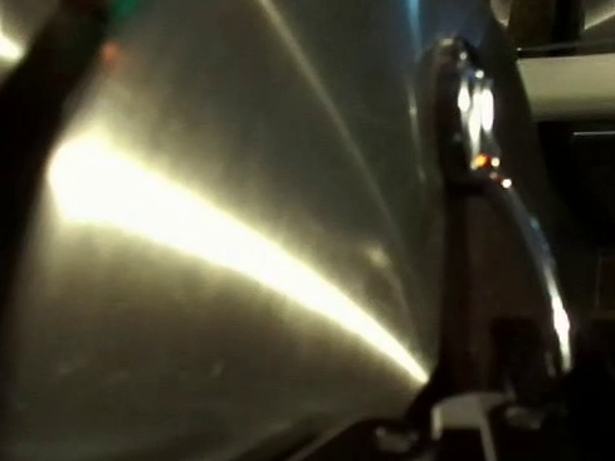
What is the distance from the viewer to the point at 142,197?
0.380 feet

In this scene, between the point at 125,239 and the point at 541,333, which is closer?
the point at 125,239

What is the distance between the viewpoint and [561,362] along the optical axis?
14.8cm

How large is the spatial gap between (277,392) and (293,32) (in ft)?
0.170

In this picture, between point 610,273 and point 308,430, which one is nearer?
point 308,430

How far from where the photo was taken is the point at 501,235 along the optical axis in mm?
160

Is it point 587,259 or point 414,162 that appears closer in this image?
point 414,162

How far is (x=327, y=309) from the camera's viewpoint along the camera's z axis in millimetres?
137

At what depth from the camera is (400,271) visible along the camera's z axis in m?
0.147

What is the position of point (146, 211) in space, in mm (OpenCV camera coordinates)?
(-20, -2, 116)

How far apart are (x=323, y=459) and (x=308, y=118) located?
0.165 feet

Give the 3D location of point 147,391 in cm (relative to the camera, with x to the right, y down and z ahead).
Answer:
(-1.9, 2.0, 11.4)

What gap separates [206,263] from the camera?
0.122 meters

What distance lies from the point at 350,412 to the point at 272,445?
0.016m

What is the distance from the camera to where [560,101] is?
116.2cm

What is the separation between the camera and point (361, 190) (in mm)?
144

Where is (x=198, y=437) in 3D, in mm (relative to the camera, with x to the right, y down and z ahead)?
(-14, 27, 118)

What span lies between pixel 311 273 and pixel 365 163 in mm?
21

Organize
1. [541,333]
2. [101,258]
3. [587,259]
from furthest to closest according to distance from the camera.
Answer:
[587,259]
[541,333]
[101,258]

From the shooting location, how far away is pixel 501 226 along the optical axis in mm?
160

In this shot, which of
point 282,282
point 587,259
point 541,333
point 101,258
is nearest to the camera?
point 101,258

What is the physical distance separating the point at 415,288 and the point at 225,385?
41 mm

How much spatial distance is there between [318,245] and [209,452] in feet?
0.115
